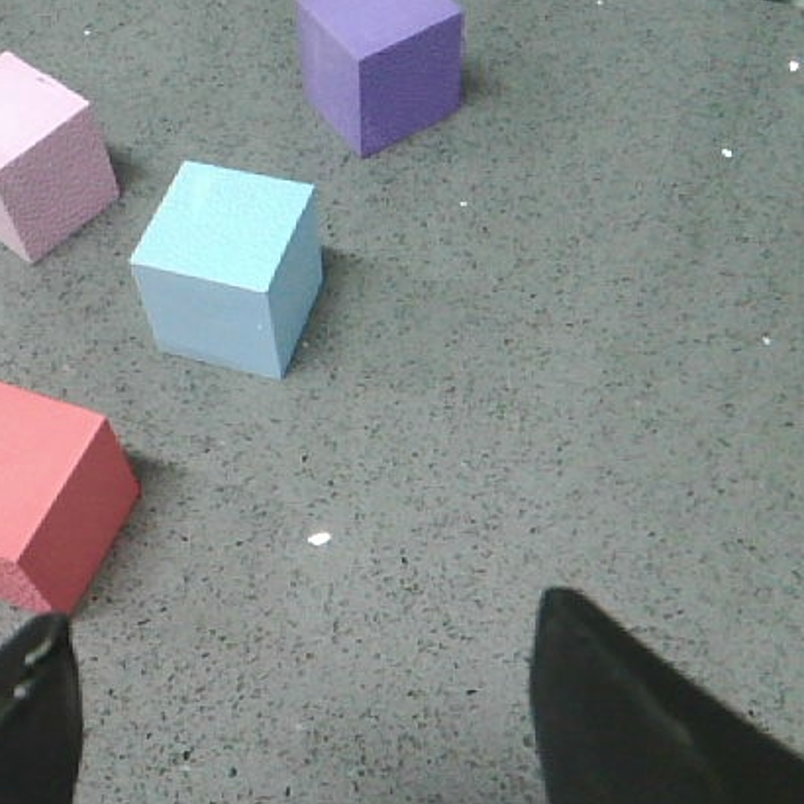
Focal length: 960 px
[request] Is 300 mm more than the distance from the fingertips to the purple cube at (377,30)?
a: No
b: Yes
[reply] a
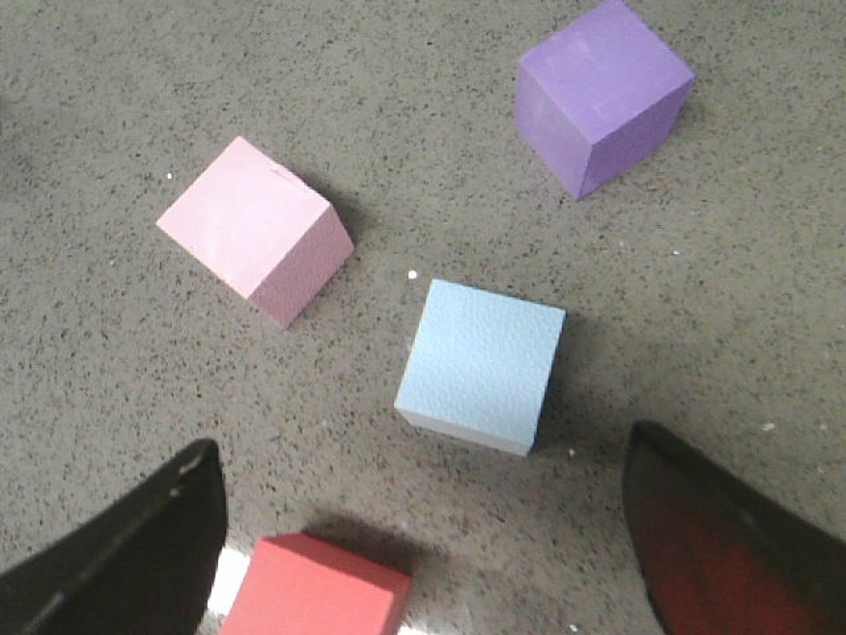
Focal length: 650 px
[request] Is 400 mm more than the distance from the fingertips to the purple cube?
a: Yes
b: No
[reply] a
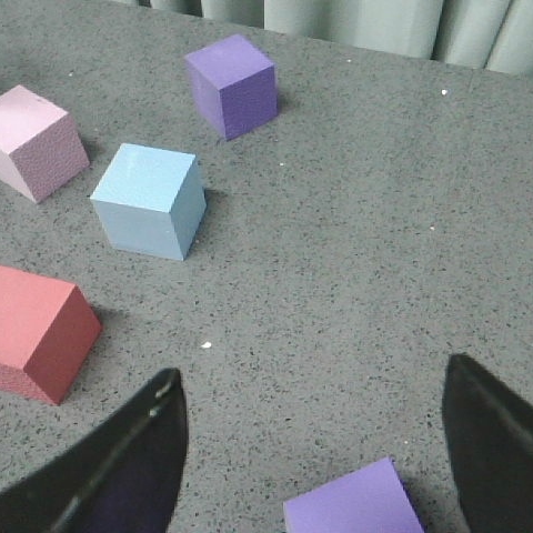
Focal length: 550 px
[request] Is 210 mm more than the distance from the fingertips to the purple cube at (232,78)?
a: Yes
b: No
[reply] b
